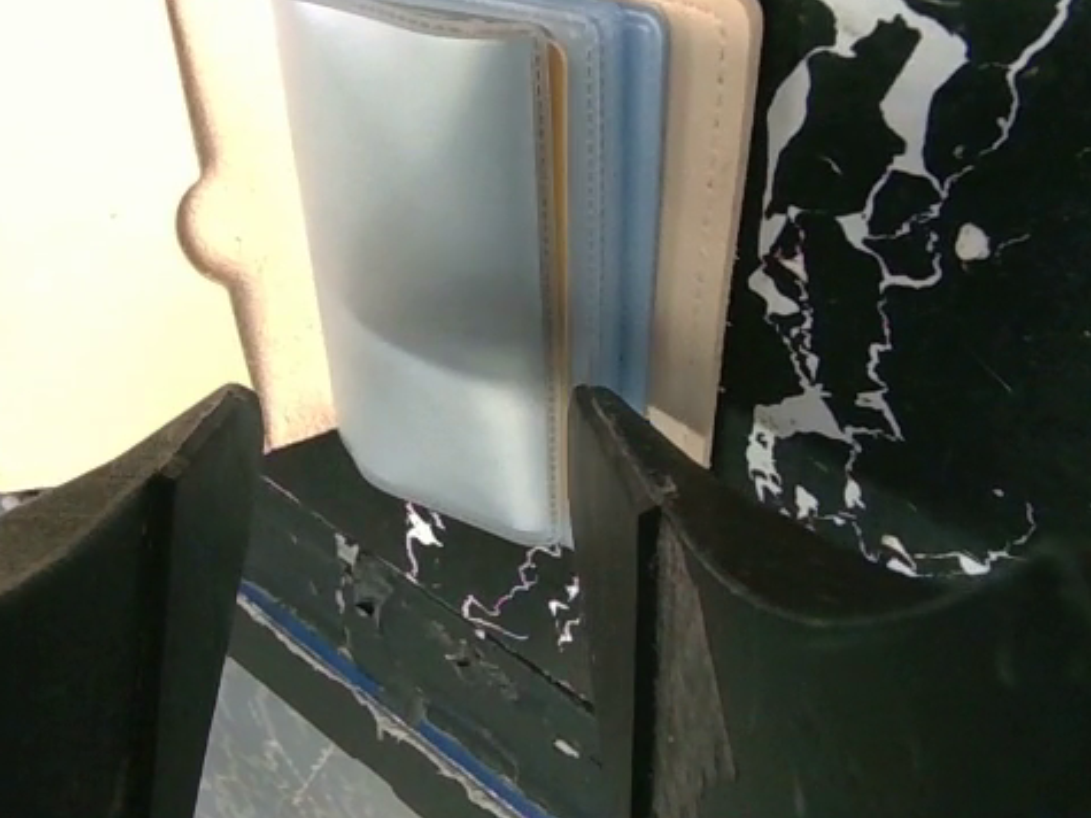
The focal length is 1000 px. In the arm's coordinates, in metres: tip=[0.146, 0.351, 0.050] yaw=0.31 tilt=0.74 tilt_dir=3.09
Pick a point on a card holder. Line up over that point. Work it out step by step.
Card holder: at (412, 88)
Where the gripper would land: (456, 367)
Gap right in the image ≈ -0.006 m
Gap up in the image ≈ 0.046 m
Image right, in the arm's axes = (cos(yaw), sin(yaw)) = (cos(0.31), sin(0.31)) = (0.952, 0.305)
Image up, in the arm's axes = (-sin(yaw), cos(yaw)) = (-0.305, 0.952)
Move = gap right · image right + gap up · image up = -0.006 · (0.952, 0.305) + 0.046 · (-0.305, 0.952) = (-0.020, 0.042) m
Goal = tip + move = (0.146, 0.351) + (-0.020, 0.042) = (0.126, 0.393) m
Distance to move = √((-0.020)² + 0.042²) = 0.047 m
Already lined up (within 0.02 m)? 0.047 ≥ 0.02, so no
